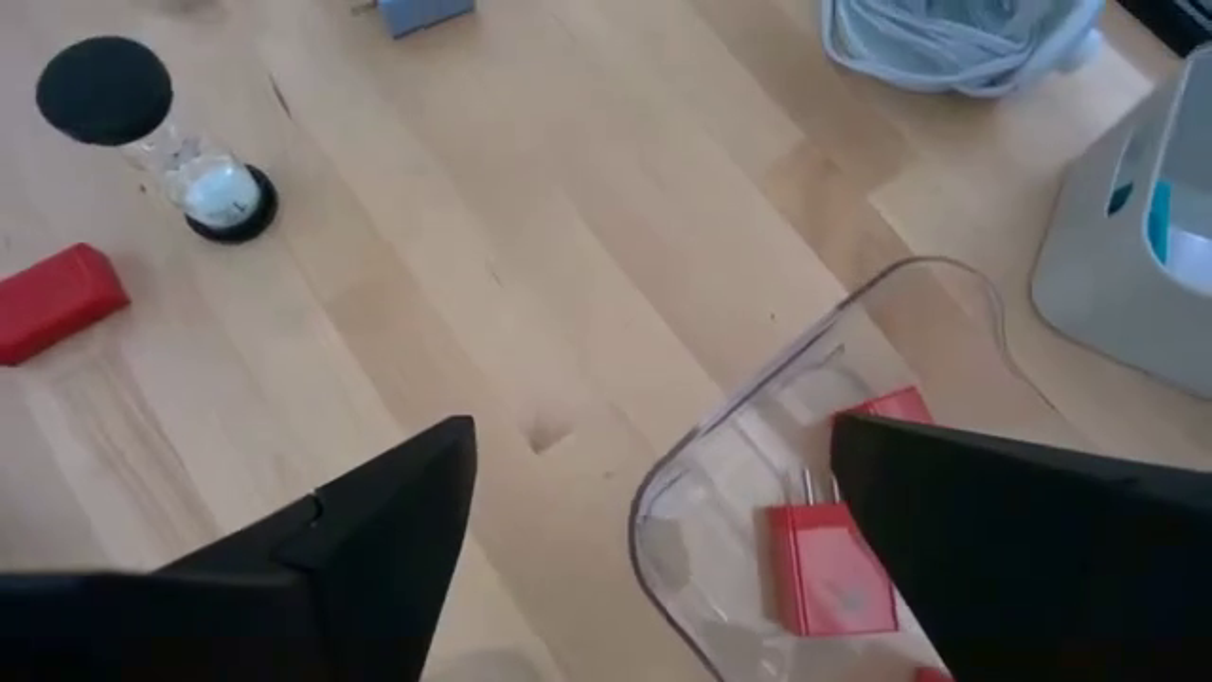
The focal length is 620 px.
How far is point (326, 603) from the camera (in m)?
0.061
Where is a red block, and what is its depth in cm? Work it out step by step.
Position in the image: (61, 294)
Opposite edges: (32, 267), (67, 337)
Span in pixels = √((67 - 32)² + (337 - 267)²) = 78 px
Physical span ≈ 3.7 cm
Distance = focal length × physical span / span in pixels = 620 × 3.7 / 78 = 29.4 cm
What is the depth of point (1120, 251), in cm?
28.0
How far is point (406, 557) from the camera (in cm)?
7.9
